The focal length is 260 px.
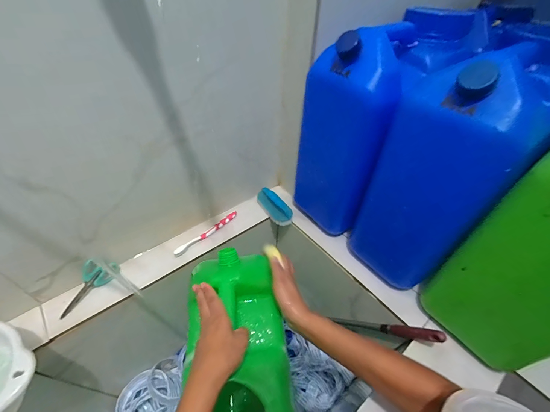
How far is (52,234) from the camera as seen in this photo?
0.452m

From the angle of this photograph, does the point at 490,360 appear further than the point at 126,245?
No

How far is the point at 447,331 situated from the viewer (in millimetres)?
485

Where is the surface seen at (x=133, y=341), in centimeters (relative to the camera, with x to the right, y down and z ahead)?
(-39.2, 37.5, 72.5)

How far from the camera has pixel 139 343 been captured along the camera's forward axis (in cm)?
73.3

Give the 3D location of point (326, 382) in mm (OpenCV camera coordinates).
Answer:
(143, 491, 728)

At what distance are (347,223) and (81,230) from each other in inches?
20.47

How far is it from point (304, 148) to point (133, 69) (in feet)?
1.123

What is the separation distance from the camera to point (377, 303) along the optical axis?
0.543m

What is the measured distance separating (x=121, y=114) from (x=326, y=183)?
0.404 meters

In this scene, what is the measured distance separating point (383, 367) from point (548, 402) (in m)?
0.331

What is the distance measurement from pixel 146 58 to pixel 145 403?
814 millimetres

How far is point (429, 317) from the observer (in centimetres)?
50.6

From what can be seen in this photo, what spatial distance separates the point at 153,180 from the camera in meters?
0.510

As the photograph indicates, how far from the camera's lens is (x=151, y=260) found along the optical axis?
58.3cm

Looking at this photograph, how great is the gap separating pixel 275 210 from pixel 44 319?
50.8cm

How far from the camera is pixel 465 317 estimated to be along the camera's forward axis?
44.5 cm

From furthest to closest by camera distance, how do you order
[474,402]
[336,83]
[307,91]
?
[307,91], [336,83], [474,402]

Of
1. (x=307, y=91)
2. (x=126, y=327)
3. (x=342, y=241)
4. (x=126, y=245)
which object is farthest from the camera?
(x=126, y=327)

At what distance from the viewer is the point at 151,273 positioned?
56.0cm

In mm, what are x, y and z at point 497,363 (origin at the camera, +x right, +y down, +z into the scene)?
(369, 261, 434)

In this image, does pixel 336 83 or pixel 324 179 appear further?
pixel 324 179

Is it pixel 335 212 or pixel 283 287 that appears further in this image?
pixel 335 212
